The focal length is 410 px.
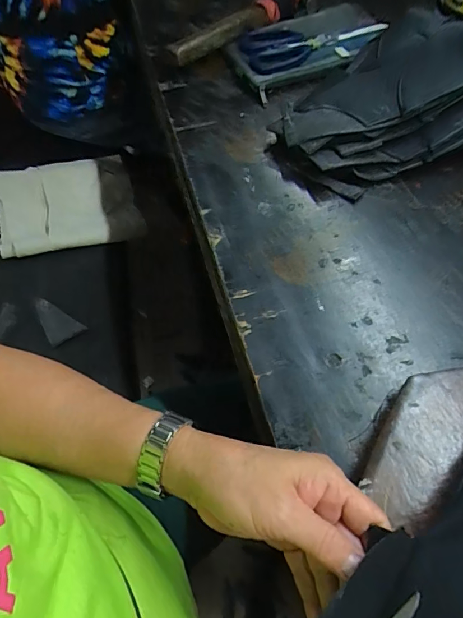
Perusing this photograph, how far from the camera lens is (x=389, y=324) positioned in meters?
0.35

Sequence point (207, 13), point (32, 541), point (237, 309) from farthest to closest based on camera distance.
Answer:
point (207, 13) > point (237, 309) > point (32, 541)

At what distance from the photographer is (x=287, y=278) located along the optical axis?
379 mm

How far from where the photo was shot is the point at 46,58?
2.396 ft

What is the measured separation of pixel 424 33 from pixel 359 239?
0.680ft

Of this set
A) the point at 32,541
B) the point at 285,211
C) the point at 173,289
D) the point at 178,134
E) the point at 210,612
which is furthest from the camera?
the point at 173,289

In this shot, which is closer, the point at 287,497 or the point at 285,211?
the point at 287,497

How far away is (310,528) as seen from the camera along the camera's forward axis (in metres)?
0.23

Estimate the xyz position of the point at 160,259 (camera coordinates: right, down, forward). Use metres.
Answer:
(-0.198, -0.137, 1.148)

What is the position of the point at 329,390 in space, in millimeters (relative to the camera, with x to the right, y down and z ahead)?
(77, 64, 326)

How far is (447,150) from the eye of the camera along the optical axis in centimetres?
41.0

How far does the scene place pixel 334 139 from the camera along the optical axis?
41.4 centimetres

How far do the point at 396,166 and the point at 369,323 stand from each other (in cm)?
17.4

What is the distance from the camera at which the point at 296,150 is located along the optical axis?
1.408 feet

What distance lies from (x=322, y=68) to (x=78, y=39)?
0.48m

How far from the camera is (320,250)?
1.267 ft

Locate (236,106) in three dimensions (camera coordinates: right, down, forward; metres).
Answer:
(0.006, -0.241, 0.494)

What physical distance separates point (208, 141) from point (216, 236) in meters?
0.15

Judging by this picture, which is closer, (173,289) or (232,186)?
(232,186)

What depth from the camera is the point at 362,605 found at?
0.21 meters

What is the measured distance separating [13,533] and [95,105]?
0.76 metres

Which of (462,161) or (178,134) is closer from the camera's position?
(462,161)

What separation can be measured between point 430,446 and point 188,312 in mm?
983
